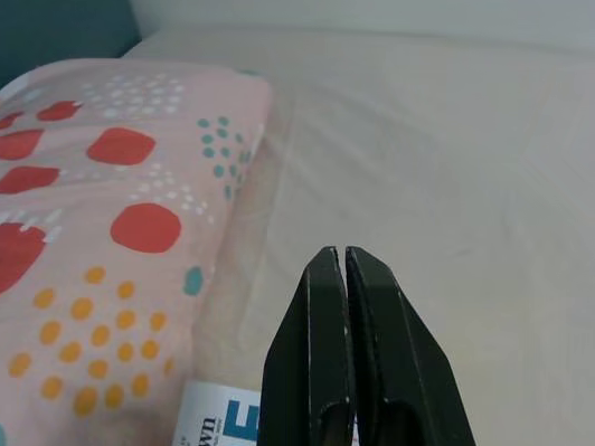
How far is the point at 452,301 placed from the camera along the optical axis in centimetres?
45.1

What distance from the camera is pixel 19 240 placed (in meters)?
0.370

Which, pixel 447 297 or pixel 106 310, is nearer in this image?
pixel 106 310

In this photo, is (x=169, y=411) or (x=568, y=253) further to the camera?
(x=568, y=253)

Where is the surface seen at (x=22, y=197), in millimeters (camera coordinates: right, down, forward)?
(-243, -23, 403)

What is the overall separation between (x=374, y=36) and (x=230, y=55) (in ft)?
0.879

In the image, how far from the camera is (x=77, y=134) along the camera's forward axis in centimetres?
47.8

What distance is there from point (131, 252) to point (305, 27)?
2.123 ft

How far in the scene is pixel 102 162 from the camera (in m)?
0.448

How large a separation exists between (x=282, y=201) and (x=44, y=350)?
0.310 metres

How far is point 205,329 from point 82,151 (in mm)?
217

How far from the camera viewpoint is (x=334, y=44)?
0.823 m

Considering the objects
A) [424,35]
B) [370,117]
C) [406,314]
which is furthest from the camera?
[424,35]

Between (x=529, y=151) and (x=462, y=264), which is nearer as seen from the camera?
(x=462, y=264)

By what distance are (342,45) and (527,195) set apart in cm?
44.5

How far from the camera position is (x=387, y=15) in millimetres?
827

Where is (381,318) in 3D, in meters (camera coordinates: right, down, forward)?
(0.015, 0.017, 0.080)

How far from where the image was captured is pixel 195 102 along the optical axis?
551 millimetres

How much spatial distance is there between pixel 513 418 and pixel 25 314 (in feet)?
1.260

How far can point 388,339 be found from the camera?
7.6 cm

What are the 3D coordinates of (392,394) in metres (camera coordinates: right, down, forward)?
(0.014, 0.025, 0.069)

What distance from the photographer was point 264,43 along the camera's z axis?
2.762 feet

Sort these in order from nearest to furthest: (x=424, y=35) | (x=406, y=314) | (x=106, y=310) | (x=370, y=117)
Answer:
(x=406, y=314), (x=106, y=310), (x=370, y=117), (x=424, y=35)
